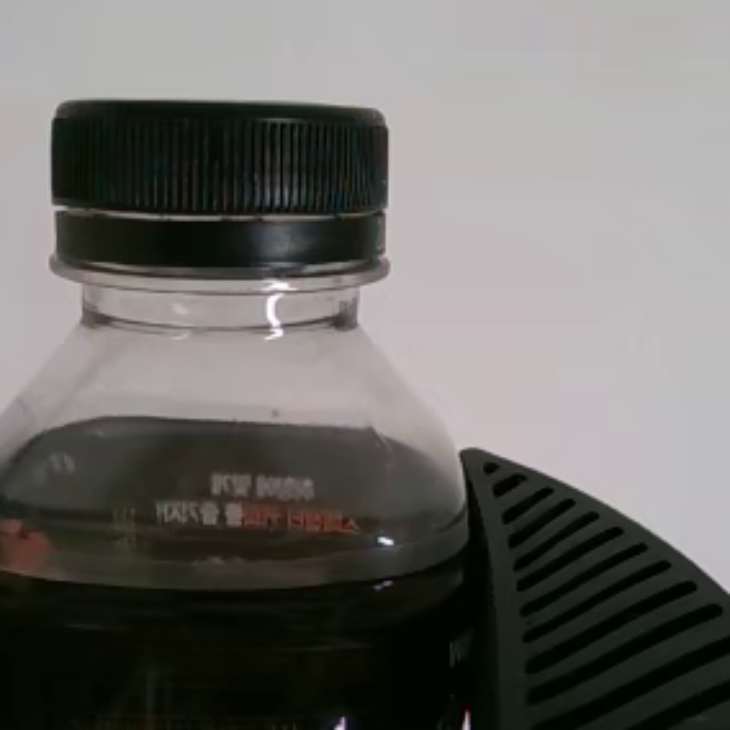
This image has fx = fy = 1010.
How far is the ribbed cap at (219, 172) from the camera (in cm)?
9.2
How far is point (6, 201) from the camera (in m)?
0.573
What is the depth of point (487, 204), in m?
0.553
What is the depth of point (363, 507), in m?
0.101
